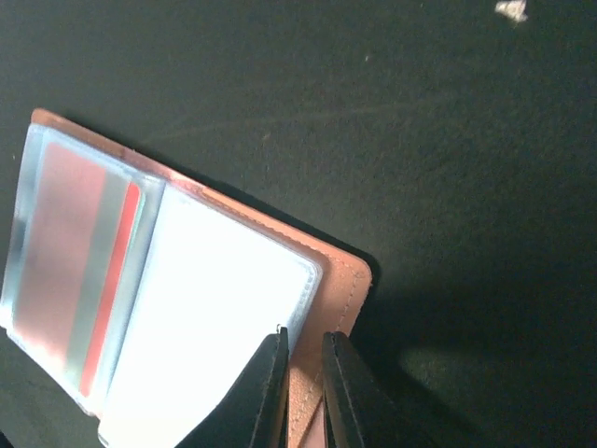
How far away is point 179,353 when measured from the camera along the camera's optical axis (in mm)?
114

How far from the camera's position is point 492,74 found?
81mm

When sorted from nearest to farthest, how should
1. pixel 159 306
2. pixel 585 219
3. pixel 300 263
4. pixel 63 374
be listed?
1. pixel 585 219
2. pixel 300 263
3. pixel 159 306
4. pixel 63 374

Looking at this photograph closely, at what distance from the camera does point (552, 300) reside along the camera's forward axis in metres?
0.08

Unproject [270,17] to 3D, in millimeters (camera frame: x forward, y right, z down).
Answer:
(107, -7, -62)

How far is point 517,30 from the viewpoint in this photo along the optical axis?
3.08 inches

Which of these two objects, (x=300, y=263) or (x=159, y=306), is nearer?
(x=300, y=263)

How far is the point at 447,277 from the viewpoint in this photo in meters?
0.09

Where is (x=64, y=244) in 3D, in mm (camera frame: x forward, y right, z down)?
(137, -87, 7)

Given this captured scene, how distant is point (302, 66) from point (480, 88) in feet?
0.15

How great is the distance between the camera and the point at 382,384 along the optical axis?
93mm

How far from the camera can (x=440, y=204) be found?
86mm

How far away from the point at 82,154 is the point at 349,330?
0.11 meters

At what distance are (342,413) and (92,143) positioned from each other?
0.445ft

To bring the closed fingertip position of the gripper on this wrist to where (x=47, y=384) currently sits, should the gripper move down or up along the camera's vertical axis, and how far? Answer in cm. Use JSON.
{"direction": "down", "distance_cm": 4.0}

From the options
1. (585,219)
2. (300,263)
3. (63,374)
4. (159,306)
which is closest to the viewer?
(585,219)

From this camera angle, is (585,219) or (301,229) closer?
(585,219)

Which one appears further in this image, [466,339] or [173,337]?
[173,337]

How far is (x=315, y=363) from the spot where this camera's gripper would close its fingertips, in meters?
0.005

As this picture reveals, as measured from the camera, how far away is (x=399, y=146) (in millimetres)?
90

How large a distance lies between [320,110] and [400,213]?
3.6cm

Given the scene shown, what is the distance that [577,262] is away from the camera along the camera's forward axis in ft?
0.24

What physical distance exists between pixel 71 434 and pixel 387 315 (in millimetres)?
154

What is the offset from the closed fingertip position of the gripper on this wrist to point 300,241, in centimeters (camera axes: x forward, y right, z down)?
(0.6, -0.1, -2.9)

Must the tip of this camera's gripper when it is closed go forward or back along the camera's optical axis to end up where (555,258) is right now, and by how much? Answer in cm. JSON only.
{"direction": "back", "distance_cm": 2.0}

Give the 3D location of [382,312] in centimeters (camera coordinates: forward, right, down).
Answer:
(9.3, 2.2, 2.2)

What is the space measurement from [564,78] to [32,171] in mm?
176
